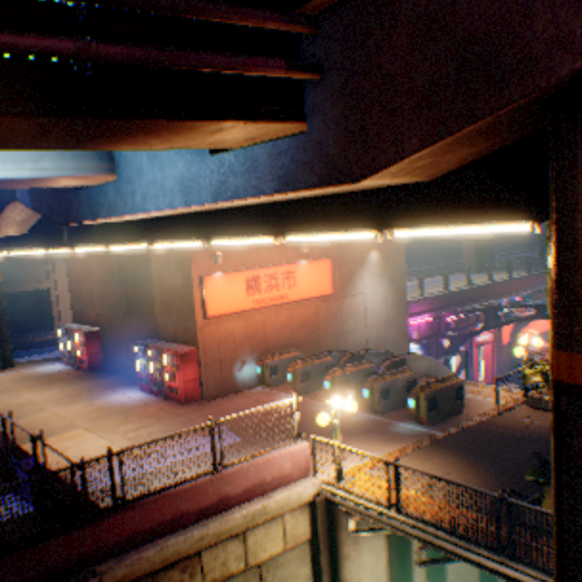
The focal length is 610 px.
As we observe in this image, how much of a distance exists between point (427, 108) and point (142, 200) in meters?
6.25

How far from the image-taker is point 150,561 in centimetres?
1201

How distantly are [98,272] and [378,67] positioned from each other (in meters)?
23.6

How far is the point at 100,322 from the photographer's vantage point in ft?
94.7

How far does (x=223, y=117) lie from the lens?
23.4 feet

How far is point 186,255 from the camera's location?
2239 cm

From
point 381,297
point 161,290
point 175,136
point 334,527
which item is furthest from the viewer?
point 381,297

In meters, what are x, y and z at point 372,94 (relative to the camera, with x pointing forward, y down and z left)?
(7.17, -2.21, -0.87)

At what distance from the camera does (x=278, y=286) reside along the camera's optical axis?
2491 centimetres

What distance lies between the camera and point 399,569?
17029 millimetres

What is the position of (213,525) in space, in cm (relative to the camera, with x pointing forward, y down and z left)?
(1307, 510, 174)

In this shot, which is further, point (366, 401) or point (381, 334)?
point (381, 334)

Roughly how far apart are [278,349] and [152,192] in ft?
49.3

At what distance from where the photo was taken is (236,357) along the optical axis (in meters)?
23.8

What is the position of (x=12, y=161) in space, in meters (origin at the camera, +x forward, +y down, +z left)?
(10.57, -2.35, 5.07)

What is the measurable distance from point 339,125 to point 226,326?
1654cm

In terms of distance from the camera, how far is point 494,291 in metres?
44.1

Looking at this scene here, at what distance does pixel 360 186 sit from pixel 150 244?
7289mm

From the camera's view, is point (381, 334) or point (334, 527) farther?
point (381, 334)

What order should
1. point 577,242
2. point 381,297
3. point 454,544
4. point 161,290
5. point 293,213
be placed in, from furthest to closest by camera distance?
point 381,297, point 161,290, point 454,544, point 293,213, point 577,242

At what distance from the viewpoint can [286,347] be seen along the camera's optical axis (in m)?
25.6

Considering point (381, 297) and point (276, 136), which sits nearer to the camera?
point (276, 136)

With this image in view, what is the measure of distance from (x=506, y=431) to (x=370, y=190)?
1159cm
